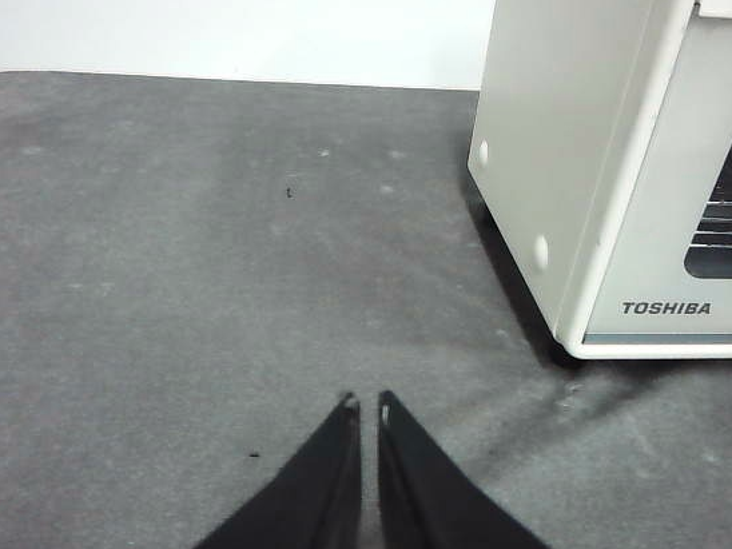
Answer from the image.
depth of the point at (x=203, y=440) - 0.261 m
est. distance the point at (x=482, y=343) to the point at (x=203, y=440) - 0.150 m
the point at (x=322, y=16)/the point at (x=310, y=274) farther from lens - the point at (x=322, y=16)
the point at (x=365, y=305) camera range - 0.347 m
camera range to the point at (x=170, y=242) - 0.390 m
